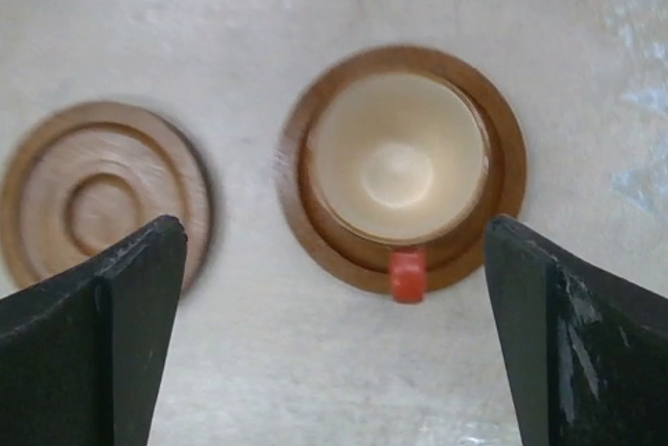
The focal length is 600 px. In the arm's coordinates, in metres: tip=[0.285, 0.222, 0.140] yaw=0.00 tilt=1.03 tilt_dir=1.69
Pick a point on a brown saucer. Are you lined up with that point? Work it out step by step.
Brown saucer: pixel (102, 173)
Spot straight below the gripper: (369, 230)
Offset right in the image ≈ -0.136 m
Offset up in the image ≈ 0.029 m
Image right, in the arm's axes = (cos(yaw), sin(yaw)) = (cos(0.00), sin(0.00)) = (1.000, 0.000)
Image up, in the arm's axes = (-sin(yaw), cos(yaw)) = (0.000, 1.000)
Move = offset right · image right + offset up · image up = -0.136 · (1.000, 0.000) + 0.029 · (0.000, 1.000) = (-0.136, 0.029) m
New position = tip + move = (0.285, 0.222) + (-0.136, 0.029) = (0.149, 0.251) m
Length of the move = √((-0.136)² + 0.029²) = 0.139 m
Lined up (within 0.02 m)? 0.139 ≥ 0.02, so no
